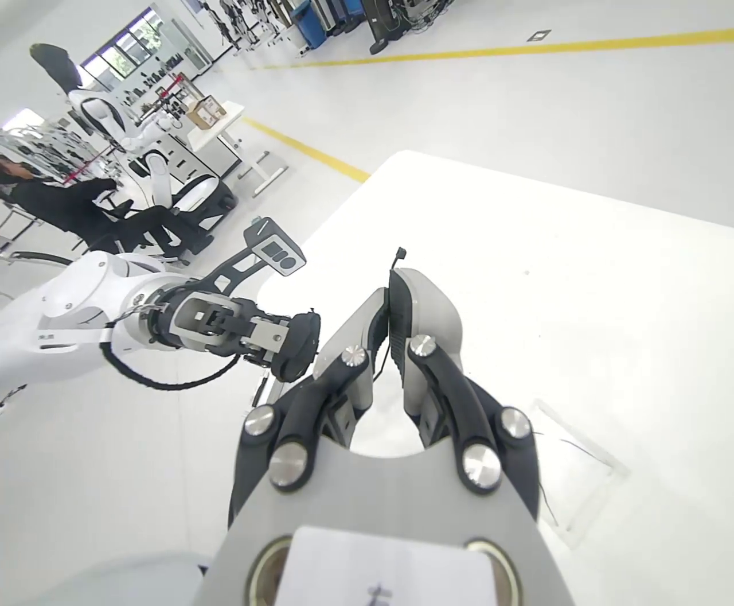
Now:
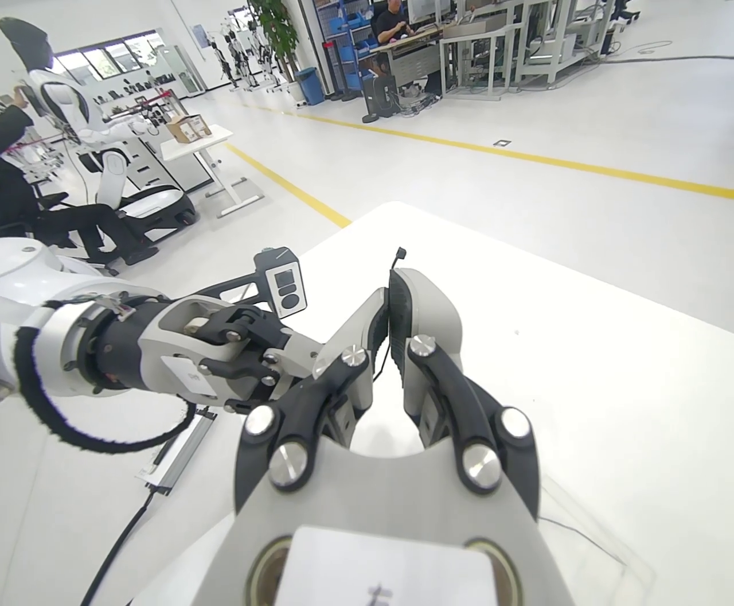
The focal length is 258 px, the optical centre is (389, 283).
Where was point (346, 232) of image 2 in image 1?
[360, 194]
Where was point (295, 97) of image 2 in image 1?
[296, 43]
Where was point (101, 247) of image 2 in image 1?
[170, 242]
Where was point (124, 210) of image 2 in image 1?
[177, 206]
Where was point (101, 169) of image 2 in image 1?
[148, 172]
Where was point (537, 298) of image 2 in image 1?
[550, 235]
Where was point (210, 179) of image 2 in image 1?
[238, 160]
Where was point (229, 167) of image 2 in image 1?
[250, 144]
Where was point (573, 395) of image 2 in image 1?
[578, 329]
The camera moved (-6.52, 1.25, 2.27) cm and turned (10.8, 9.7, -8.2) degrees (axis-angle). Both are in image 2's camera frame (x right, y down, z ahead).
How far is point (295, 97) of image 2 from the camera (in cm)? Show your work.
In image 1: (296, 43)
Lens distortion: small
Without the rotation = (296, 43) rotated by (-10.8, -9.7, 8.2) degrees = (291, 98)
Disparity in x = 291 - 295 = -4 px, too small to triangulate
Estimated depth ≈ 497.7 cm
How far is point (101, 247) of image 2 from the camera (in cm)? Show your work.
In image 1: (170, 242)
Lens distortion: small
Without the rotation = (170, 242) rotated by (-10.8, -9.7, 8.2) degrees = (96, 249)
Disparity in x = 96 - 101 = -5 px, too small to triangulate
Estimated depth ≈ 224.7 cm
